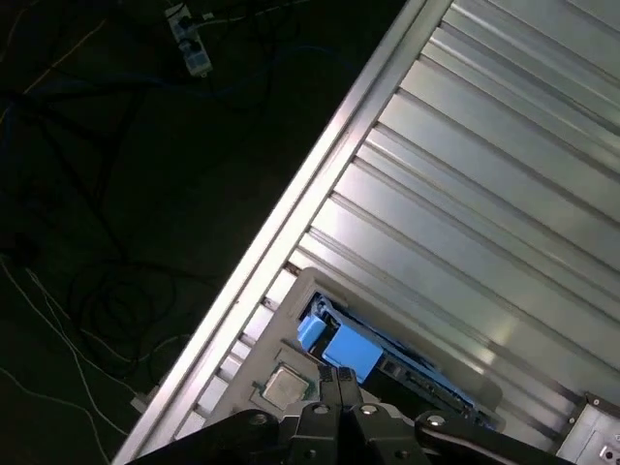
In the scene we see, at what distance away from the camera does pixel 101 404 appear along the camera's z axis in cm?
119.3

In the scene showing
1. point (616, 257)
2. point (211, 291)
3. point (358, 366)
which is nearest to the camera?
point (358, 366)

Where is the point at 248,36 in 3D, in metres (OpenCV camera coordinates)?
(-0.196, -0.642, 1.213)

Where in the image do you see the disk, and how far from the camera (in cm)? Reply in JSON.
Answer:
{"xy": [345, 346], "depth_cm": 20.2}

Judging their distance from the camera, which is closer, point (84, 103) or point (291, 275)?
point (291, 275)

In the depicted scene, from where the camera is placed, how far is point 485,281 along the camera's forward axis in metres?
0.360

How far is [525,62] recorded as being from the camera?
1.208ft

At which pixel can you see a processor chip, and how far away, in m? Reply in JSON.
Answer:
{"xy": [285, 386], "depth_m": 0.340}

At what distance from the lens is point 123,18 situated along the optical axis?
3.972 ft

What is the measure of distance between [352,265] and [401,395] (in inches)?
6.64

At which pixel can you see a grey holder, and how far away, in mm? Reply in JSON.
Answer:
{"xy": [406, 340], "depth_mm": 356}

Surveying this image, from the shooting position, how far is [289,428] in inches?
4.20

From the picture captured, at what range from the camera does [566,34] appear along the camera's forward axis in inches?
14.52

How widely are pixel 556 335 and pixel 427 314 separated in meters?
0.123

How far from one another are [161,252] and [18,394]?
647 millimetres

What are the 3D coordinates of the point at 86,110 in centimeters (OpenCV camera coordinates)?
(-70.9, -40.2, 120.5)

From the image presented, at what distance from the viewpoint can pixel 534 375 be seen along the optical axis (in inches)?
14.03

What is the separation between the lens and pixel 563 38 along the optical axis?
1.210 feet

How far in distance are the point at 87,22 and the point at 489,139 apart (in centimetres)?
136.2

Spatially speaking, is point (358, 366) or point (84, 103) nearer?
point (358, 366)
